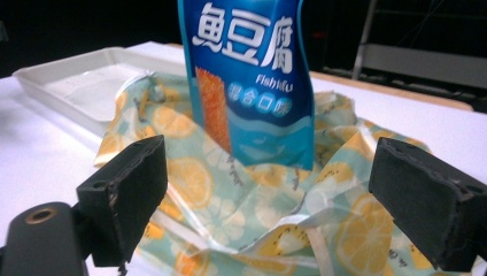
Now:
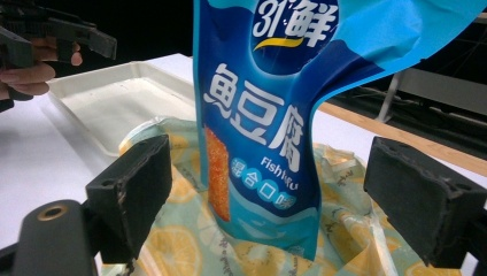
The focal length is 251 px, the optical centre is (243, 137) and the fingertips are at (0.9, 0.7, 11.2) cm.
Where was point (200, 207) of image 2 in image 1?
[203, 135]
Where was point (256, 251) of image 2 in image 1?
[261, 167]
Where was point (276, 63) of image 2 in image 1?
out of view
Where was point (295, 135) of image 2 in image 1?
[285, 39]
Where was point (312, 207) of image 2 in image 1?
[307, 116]
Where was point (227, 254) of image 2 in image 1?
[236, 168]
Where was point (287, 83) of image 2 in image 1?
[272, 2]
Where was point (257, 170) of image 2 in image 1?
[254, 88]
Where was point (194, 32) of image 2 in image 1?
out of view
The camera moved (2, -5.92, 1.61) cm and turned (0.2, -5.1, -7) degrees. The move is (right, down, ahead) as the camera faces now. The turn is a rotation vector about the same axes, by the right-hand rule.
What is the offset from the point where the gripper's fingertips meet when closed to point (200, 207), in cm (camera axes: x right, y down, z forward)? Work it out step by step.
In image 1: (203, 135)
Lens distortion: small
Without the rotation = (203, 135) rotated by (-0.2, 5.1, 7) degrees = (226, 132)
Parallax in y = 132 − 207 = -75 px
Pixels from centre = 132 − 137 = -5 px
Depth = (focal length × move down − pixels from centre × move ahead) ÷ parallax = (251 × (-5.92) − (-5) × 1.61) ÷ (-75) = (-1485.92 − (-8.05)) ÷ (-75) = -1477.87 ÷ (-75) = 19.7 cm
Right of the camera = (x − centre x) × depth ÷ focal length = (200 − 243) × 19.7 ÷ 251 = -3.4 cm
Down from the camera = (y − centre y) × depth ÷ focal length = (207 − 137) × 19.7 ÷ 251 = 5.5 cm
From the fingertips = (right, down, depth) − fingertips = (-3.4, 5.5, 19.7) − (0.9, 0.7, 11.2) = (-4.3, 4.8, 8.5) cm
If I closed now, would that point be between the fingertips? no
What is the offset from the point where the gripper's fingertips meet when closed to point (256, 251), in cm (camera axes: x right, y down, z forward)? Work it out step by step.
In image 1: (261, 167)
Lens distortion: small
Without the rotation = (261, 167) rotated by (-0.2, 5.1, 7) degrees = (280, 172)
Parallax in y = 172 − 251 = -79 px
Pixels from centre = 172 − 137 = 35 px
Depth = (focal length × move down − pixels from centre × move ahead) ÷ parallax = (251 × (-5.92) − 35 × 1.61) ÷ (-79) = (-1485.92 − 56.35) ÷ (-79) = -1542.27 ÷ (-79) = 19.5 cm
Right of the camera = (x − centre x) × depth ÷ focal length = (256 − 243) × 19.5 ÷ 251 = 1.0 cm
Down from the camera = (y − centre y) × depth ÷ focal length = (251 − 137) × 19.5 ÷ 251 = 8.9 cm
From the fingertips = (right, down, depth) − fingertips = (1.0, 8.9, 19.5) − (0.9, 0.7, 11.2) = (0.1, 8.2, 8.3) cm
If I closed now, would that point be between the fingertips? no
